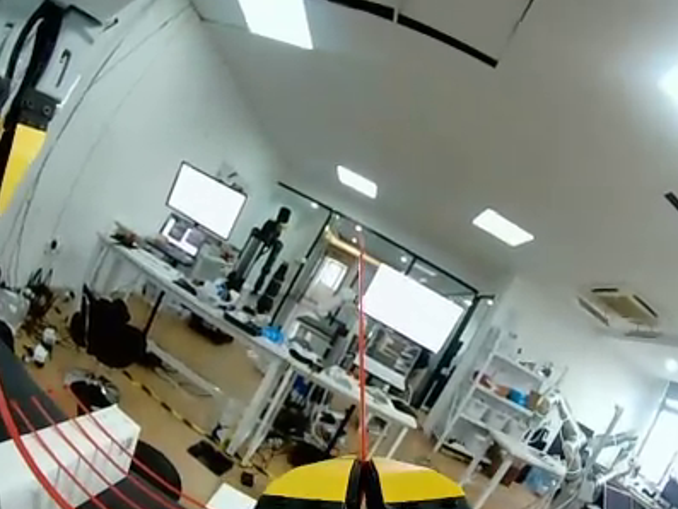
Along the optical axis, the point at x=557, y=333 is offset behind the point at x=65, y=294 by 1.79 metres.
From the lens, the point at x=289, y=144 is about 4.90 metres away.
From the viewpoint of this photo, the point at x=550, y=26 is 1.16 metres away.
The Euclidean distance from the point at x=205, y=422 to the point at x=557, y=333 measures 4.47 metres.
